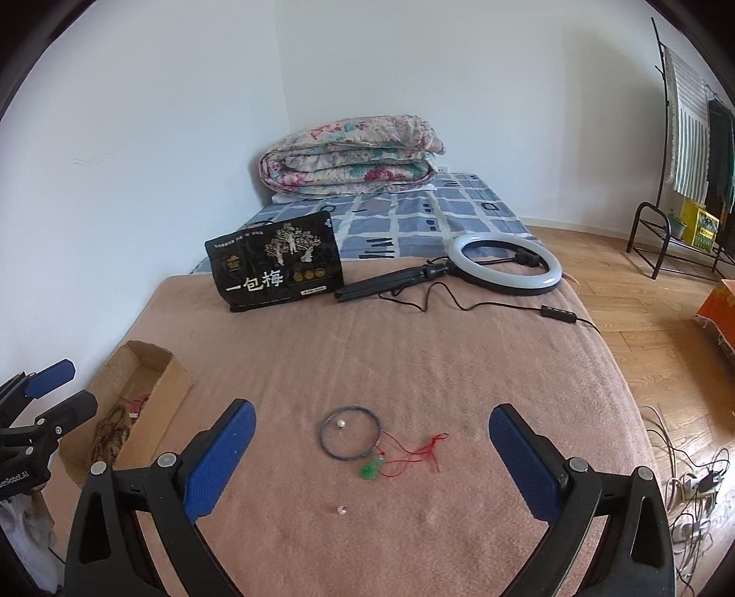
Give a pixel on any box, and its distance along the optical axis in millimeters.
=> <138, 381>, 367 millimetres
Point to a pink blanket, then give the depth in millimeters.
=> <414, 368>, 367 millimetres
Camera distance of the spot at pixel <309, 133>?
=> Depth: 926 millimetres.
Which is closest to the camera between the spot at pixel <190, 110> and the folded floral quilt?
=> The spot at pixel <190, 110> sits closer.
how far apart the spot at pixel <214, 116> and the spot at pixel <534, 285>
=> It's about 1119 millimetres.
